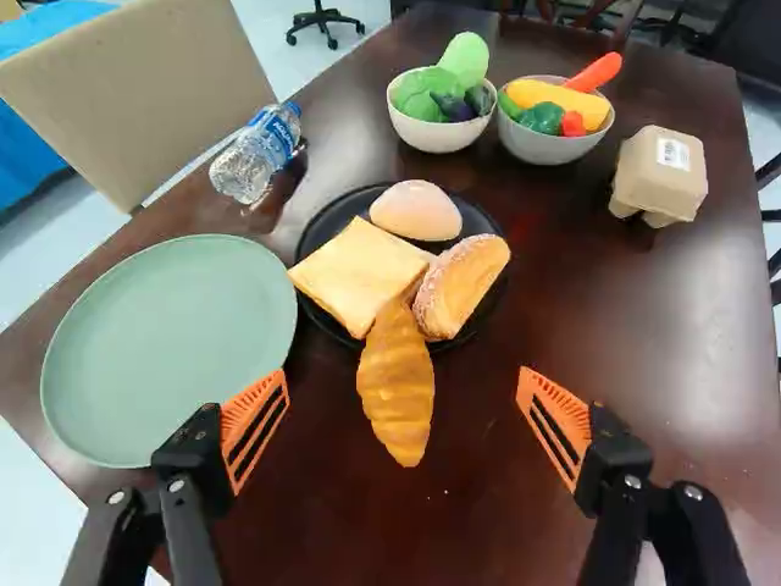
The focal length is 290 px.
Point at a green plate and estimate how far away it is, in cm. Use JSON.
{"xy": [166, 341], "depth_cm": 31.1}
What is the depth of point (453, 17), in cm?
73.7
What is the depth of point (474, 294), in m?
0.281
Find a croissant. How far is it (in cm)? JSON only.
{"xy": [397, 383], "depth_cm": 23.7}
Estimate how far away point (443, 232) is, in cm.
35.2
